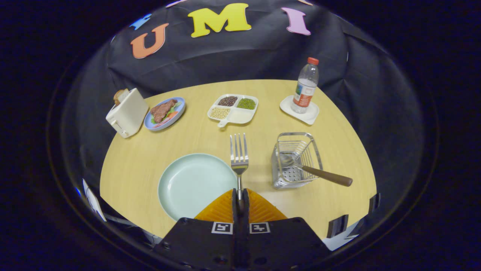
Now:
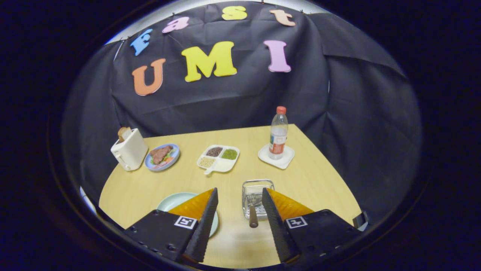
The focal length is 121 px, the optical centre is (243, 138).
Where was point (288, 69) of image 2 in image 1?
[308, 33]
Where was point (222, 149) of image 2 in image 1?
[237, 98]
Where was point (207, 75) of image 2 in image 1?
[217, 30]
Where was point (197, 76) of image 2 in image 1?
[205, 32]
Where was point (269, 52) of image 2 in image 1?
[288, 16]
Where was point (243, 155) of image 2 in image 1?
[262, 105]
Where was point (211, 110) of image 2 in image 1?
[220, 62]
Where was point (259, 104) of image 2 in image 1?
[275, 59]
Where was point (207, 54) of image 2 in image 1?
[218, 13]
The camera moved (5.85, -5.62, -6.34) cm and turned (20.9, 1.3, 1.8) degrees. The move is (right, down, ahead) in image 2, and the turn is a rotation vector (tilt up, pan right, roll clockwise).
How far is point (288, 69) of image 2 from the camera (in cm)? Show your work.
In image 1: (308, 33)
Lens distortion: too large to triangulate
Depth by eye ≈ 65.9 cm
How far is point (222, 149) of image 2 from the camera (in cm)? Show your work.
In image 1: (237, 98)
Lens distortion: too large to triangulate
Depth by eye ≈ 53.5 cm
